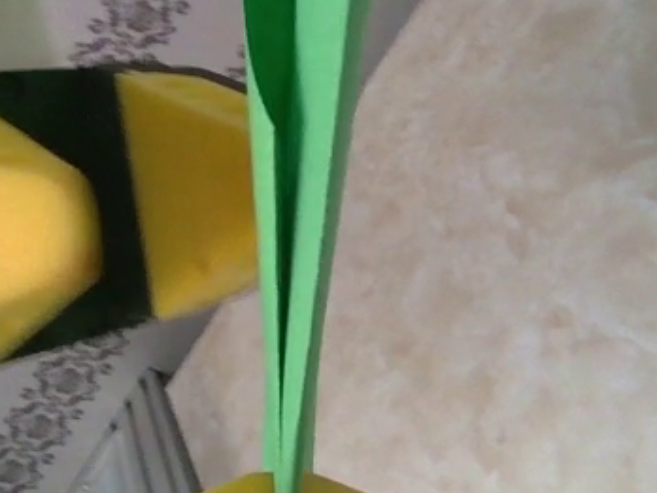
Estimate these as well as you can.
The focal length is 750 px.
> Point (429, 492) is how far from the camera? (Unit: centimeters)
40.4 cm
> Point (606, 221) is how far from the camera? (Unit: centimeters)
40.0 cm
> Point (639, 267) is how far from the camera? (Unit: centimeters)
37.1 cm
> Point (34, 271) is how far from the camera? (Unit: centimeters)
10.4 cm
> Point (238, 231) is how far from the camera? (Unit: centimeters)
14.4 cm
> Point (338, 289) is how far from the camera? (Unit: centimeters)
57.2 cm
